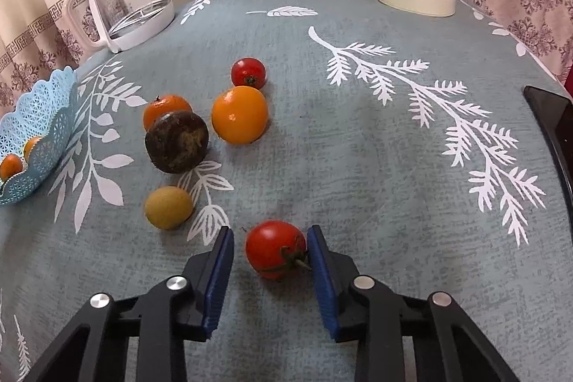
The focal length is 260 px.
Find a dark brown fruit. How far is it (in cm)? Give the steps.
Position in the image: (176, 141)
Endpoints: (166, 113), (189, 170)
Apparent size = √((189 - 166)² + (170 - 113)²) = 61 px
True size ≈ 4.0 cm
Depth = focal length · true size / apparent size = 260 · 4.0 / 61 = 17.0 cm
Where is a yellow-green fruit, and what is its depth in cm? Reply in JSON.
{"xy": [169, 207], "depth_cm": 13.8}
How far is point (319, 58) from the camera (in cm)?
22.4
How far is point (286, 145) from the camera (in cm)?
17.0
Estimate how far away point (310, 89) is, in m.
0.20
